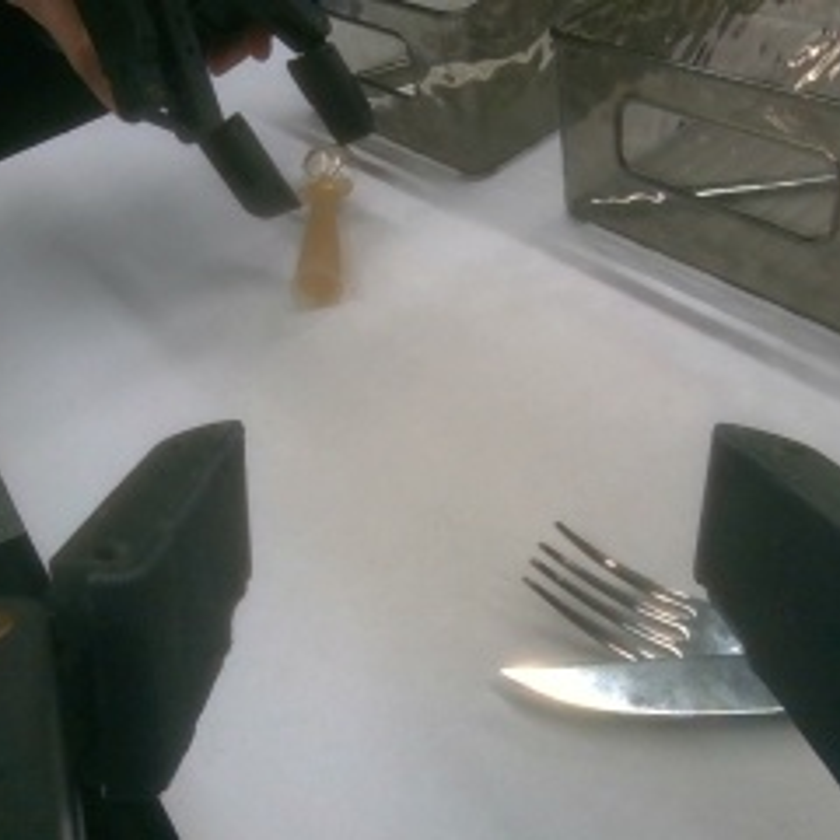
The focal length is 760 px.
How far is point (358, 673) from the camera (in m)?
0.202
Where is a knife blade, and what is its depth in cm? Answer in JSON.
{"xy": [698, 687], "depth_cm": 17.8}
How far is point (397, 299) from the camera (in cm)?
30.8
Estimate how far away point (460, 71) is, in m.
0.320
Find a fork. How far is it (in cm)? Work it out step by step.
Position in the image: (638, 617)
Edges: (532, 558), (711, 654)
Apparent size = √((711 - 532)² + (654 - 558)²) = 203 px
Physical size ≈ 5.1 cm
Distance = focal length × physical size / apparent size = 760 × 5.1 / 203 = 19.1 cm
